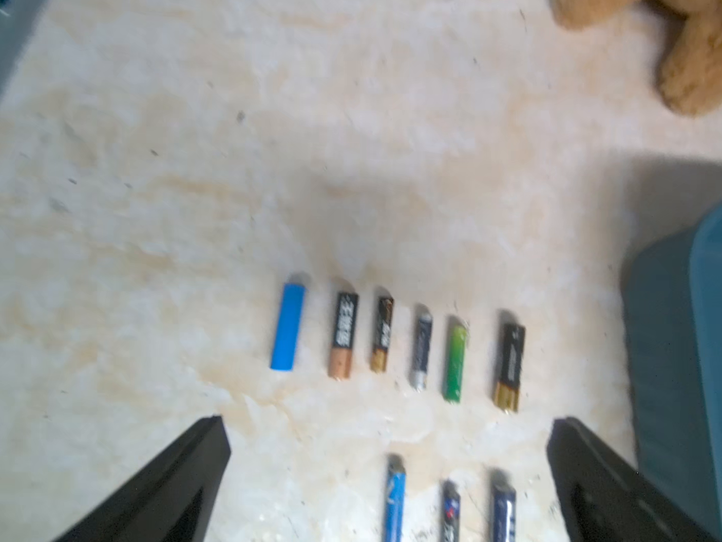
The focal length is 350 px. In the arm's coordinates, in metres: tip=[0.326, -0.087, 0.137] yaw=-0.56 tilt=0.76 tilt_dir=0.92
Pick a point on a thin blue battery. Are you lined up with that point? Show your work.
Thin blue battery: at (287, 330)
Spot straight below the gripper: (381, 384)
Gap right in the image ≈ -0.057 m
Gap up in the image ≈ 0.030 m
Image right, in the arm's axes = (cos(yaw), sin(yaw)) = (cos(-0.56), sin(-0.56)) = (0.847, -0.531)
Image up, in the arm's axes = (-sin(yaw), cos(yaw)) = (0.531, 0.847)
Move = gap right × image right + gap up × image up = -0.057 × (0.847, -0.531) + 0.030 × (0.531, 0.847) = (-0.032, 0.056) m
New position = tip + move = (0.326, -0.087) + (-0.032, 0.056) = (0.294, -0.031) m
Distance to move = √((-0.032)² + 0.056²) = 0.064 m
Lined up (within 0.02 m)? 0.064 ≥ 0.02, so no
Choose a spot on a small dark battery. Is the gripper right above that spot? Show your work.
Small dark battery: at (339, 371)
Spot straight below the gripper: (381, 384)
Gap right in the image ≈ -0.026 m
Gap up in the image ≈ 0.009 m
Image right, in the arm's axes = (cos(yaw), sin(yaw)) = (cos(-0.56), sin(-0.56)) = (0.847, -0.531)
Image up, in the arm's axes = (-sin(yaw), cos(yaw)) = (0.531, 0.847)
Move = gap right × image right + gap up × image up = -0.026 × (0.847, -0.531) + 0.009 × (0.531, 0.847) = (-0.017, 0.021) m
New position = tip + move = (0.326, -0.087) + (-0.017, 0.021) = (0.309, -0.066) m
Distance to move = √((-0.017)² + 0.021²) = 0.027 m
Lined up (within 0.02 m)? 0.027 ≥ 0.02, so no
